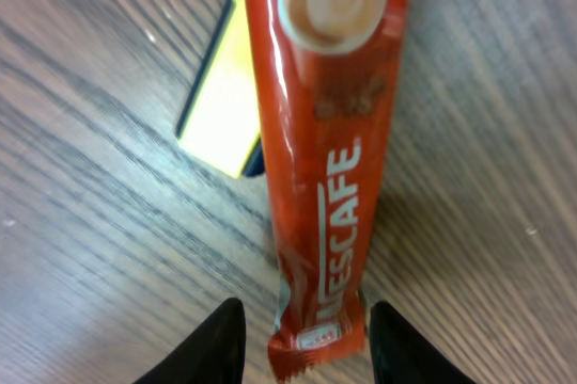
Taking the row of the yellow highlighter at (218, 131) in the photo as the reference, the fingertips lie below it.
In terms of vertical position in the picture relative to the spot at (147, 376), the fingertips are further up.
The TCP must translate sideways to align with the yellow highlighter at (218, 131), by 20mm to the left.
